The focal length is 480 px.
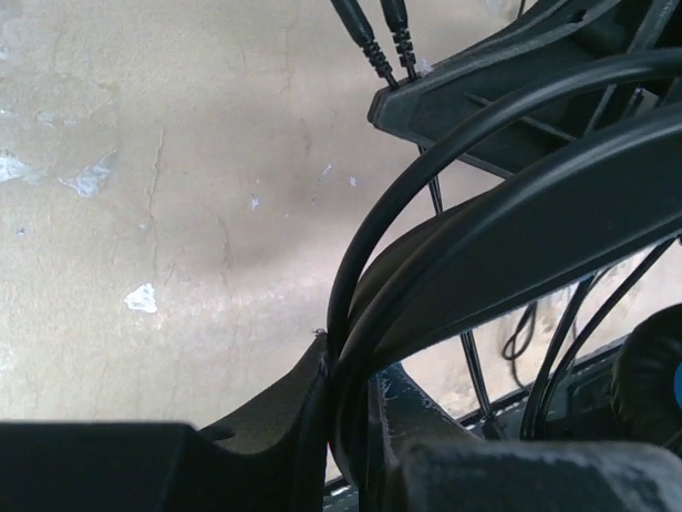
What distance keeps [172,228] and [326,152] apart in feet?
0.356

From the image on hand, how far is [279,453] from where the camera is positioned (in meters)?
0.065

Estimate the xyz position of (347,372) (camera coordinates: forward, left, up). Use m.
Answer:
(0.108, -0.002, -0.027)

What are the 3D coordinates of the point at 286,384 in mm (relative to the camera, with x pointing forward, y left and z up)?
(105, 12, -28)

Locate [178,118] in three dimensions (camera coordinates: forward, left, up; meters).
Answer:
(0.270, 0.088, 0.075)

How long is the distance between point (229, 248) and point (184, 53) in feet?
0.365

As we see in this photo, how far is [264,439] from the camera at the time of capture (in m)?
0.073

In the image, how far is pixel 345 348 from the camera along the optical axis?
11.1cm

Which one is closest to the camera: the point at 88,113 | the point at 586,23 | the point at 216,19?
the point at 586,23

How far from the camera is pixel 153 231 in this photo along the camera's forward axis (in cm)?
27.6

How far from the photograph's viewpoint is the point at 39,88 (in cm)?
23.8

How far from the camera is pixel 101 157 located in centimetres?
25.6

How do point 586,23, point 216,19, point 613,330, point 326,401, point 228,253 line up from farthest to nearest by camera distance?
1. point 613,330
2. point 228,253
3. point 216,19
4. point 586,23
5. point 326,401

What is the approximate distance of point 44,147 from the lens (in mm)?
244

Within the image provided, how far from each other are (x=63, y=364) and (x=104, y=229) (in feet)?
0.248

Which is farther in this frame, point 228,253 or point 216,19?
point 228,253

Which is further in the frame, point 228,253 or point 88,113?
point 228,253

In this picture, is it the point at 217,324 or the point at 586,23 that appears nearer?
the point at 586,23

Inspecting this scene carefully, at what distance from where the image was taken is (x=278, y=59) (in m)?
0.291

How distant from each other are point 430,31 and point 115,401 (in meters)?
0.319

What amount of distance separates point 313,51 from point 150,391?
0.755ft

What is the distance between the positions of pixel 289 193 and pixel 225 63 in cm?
8.4

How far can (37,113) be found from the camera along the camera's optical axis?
0.785 feet
